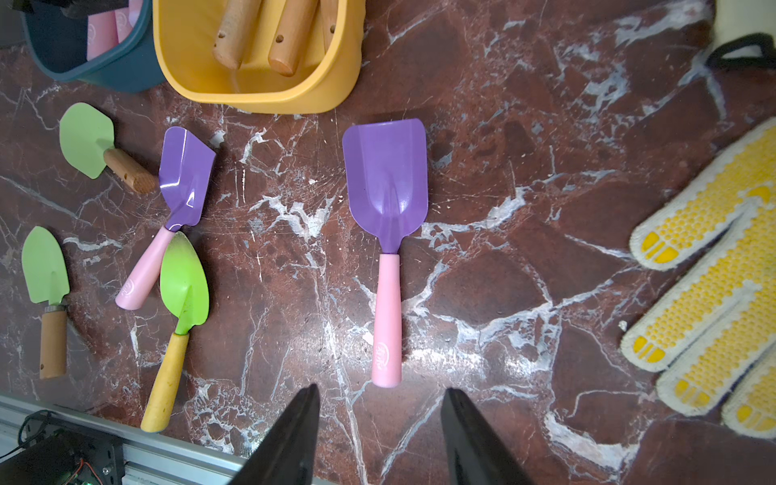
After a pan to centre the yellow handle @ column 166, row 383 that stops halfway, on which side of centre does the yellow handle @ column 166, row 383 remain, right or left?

left

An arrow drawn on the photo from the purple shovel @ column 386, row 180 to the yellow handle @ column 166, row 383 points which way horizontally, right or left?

left

